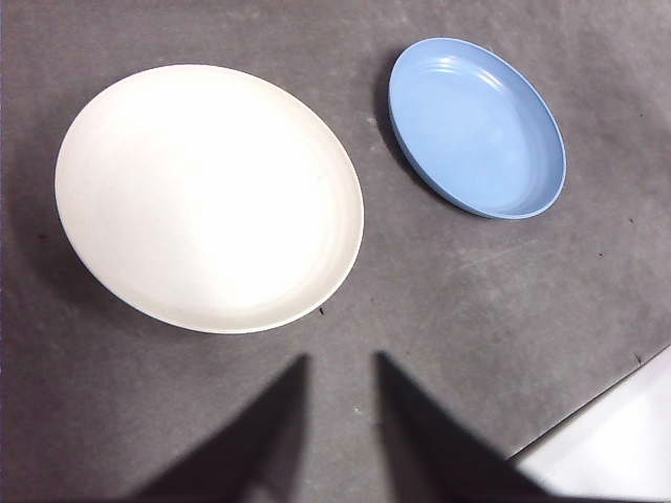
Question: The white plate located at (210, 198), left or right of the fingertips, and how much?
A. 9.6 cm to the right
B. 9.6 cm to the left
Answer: B. 9.6 cm to the left

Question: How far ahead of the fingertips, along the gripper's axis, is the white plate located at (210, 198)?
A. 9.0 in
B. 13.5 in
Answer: A. 9.0 in

